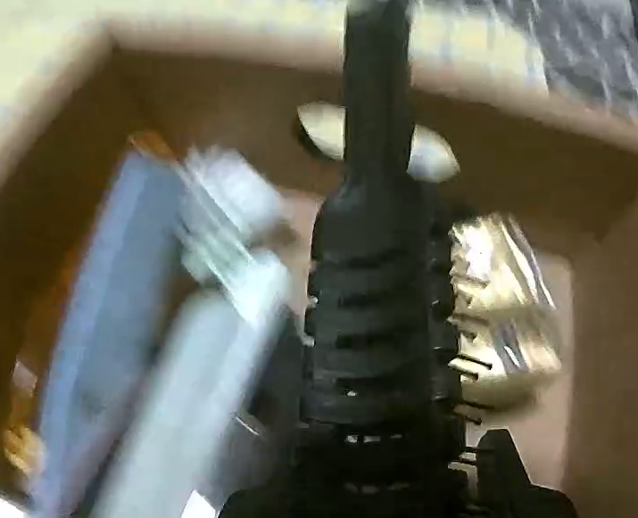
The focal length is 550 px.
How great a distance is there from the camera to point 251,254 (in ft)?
0.67

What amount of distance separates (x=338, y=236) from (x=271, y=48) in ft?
0.35

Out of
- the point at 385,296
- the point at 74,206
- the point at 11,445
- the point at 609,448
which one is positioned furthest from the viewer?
the point at 74,206

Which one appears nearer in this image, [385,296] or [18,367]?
[385,296]

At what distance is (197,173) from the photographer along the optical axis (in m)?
0.22

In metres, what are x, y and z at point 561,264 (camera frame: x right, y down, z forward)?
(0.105, 0.001, 0.224)

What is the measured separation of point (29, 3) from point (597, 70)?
43.3 centimetres

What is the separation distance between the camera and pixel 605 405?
160mm

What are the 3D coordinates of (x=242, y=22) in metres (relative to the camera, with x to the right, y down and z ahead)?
(-0.053, -0.154, 0.334)

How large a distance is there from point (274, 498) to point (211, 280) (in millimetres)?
122

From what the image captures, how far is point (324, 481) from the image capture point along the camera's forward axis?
0.279ft

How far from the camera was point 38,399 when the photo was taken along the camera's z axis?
0.581 feet

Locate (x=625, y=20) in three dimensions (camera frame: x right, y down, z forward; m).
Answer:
(0.228, -0.191, 0.350)

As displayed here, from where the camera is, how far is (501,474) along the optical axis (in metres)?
0.08

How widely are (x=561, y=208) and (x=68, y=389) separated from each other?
0.18 meters

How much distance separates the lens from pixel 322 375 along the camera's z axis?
94 millimetres

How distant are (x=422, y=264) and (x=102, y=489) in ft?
0.37

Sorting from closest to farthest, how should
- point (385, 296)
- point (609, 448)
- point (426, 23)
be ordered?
point (385, 296)
point (609, 448)
point (426, 23)

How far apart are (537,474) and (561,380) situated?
1.60 inches

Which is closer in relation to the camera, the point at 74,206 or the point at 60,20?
the point at 74,206

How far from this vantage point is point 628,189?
17.1 centimetres

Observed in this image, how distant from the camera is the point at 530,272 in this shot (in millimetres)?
164

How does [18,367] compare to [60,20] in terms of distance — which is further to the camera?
[60,20]
